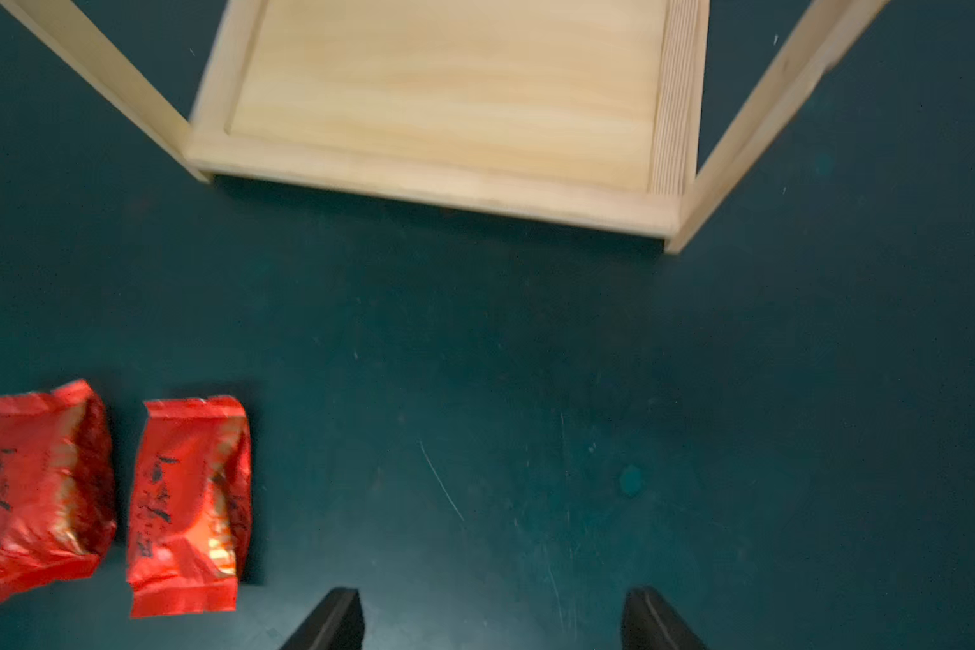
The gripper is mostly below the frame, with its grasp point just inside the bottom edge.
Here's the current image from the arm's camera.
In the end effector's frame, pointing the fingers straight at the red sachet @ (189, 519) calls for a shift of 153 millimeters to the left and 75 millimeters down.
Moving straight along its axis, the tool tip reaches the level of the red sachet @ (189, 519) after 104 millimeters.
